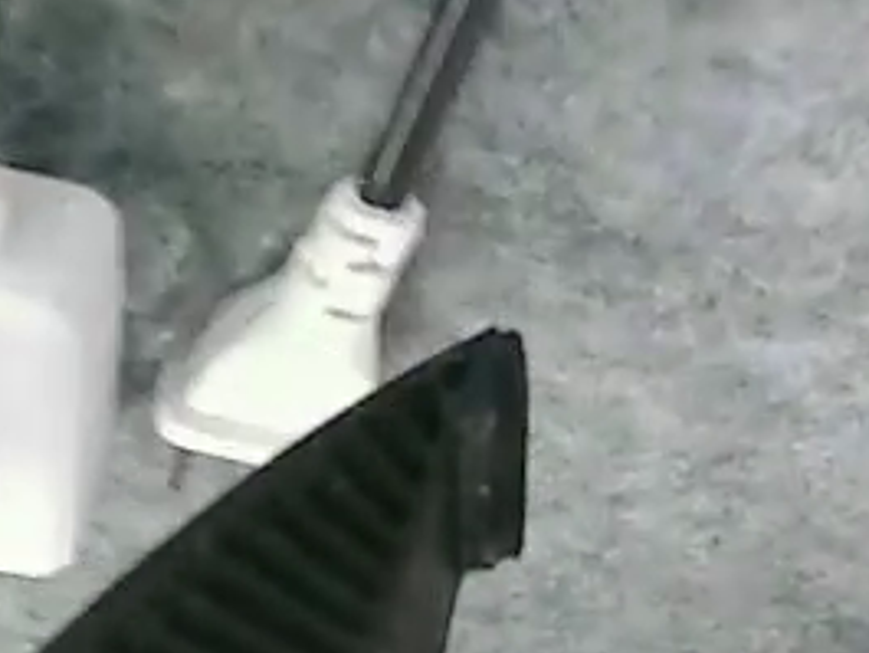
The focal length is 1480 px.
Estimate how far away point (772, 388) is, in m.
0.19
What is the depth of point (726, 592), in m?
0.21
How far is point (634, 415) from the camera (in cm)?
18.7
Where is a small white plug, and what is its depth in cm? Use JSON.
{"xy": [290, 356], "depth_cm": 14.9}
